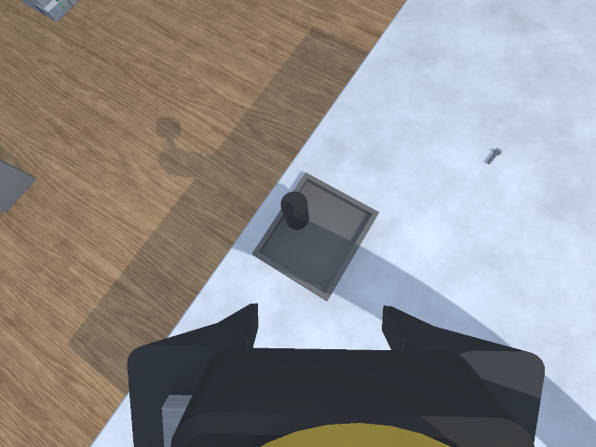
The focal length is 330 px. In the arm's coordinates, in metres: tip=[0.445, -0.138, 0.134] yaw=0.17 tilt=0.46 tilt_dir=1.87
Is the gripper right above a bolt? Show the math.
Bolt: pixel (494, 155)
Going straight down, the gripper lands at: (320, 318)
Error right in the picture ≈ 0.185 m
Error up in the picture ≈ 0.168 m
Picture right, in the arm's axes = (cos(yaw), sin(yaw)) = (cos(0.17), sin(0.17)) = (0.986, 0.169)
Picture up, in the arm's axes = (-sin(yaw), cos(yaw)) = (-0.169, 0.986)
Move = error right × picture right + error up × picture up = 0.185 × (0.986, 0.169) + 0.168 × (-0.169, 0.986) = (0.154, 0.197) m
New position = tip + move = (0.445, -0.138) + (0.154, 0.197) = (0.599, 0.059) m
Length of the move = √(0.154² + 0.197²) = 0.250 m
Lined up (within 0.02 m)? 0.250 ≥ 0.02, so no
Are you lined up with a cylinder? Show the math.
Cylinder: pixel (295, 209)
Going straight down, the gripper lands at: (320, 318)
Error right in the picture ≈ -0.022 m
Error up in the picture ≈ 0.094 m
Picture right, in the arm's axes = (cos(yaw), sin(yaw)) = (cos(0.17), sin(0.17)) = (0.986, 0.169)
Picture up, in the arm's axes = (-sin(yaw), cos(yaw)) = (-0.169, 0.986)
Move = error right × picture right + error up × picture up = -0.022 × (0.986, 0.169) + 0.094 × (-0.169, 0.986) = (-0.038, 0.089) m
New position = tip + move = (0.445, -0.138) + (-0.038, 0.089) = (0.407, -0.049) m
Length of the move = √((-0.038)² + 0.089²) = 0.097 m
Lined up (within 0.02 m)? 0.097 ≥ 0.02, so no
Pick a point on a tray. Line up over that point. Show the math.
Tray: pixel (319, 240)
Going straight down, the gripper lands at: (320, 318)
Error right in the picture ≈ 0.000 m
Error up in the picture ≈ 0.076 m
Picture right, in the arm's axes = (cos(yaw), sin(yaw)) = (cos(0.17), sin(0.17)) = (0.986, 0.169)
Picture up, in the arm's axes = (-sin(yaw), cos(yaw)) = (-0.169, 0.986)
Move = error right × picture right + error up × picture up = 0.000 × (0.986, 0.169) + 0.076 × (-0.169, 0.986) = (-0.013, 0.075) m
New position = tip + move = (0.445, -0.138) + (-0.013, 0.075) = (0.432, -0.063) m
Length of the move = √((-0.013)² + 0.075²) = 0.076 m
Lined up already (within 0.02 m)? 0.076 ≥ 0.02, so no
